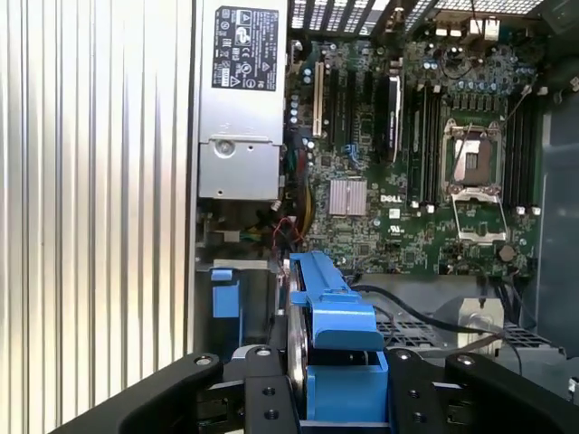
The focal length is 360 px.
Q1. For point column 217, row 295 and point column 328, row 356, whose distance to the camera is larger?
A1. Between point column 217, row 295 and point column 328, row 356, the greater distance from the camera belongs to point column 217, row 295.

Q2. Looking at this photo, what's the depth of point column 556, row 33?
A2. Point column 556, row 33 appears at a camera distance of 39.8cm.

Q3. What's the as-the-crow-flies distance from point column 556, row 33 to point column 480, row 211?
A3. The actual distance between point column 556, row 33 and point column 480, row 211 is close to 21.5cm.

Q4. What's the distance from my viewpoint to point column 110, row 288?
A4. The photo places point column 110, row 288 at a depth of 44.9cm.

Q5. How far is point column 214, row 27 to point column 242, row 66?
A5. The distance separating point column 214, row 27 and point column 242, row 66 is roughly 3.7cm.

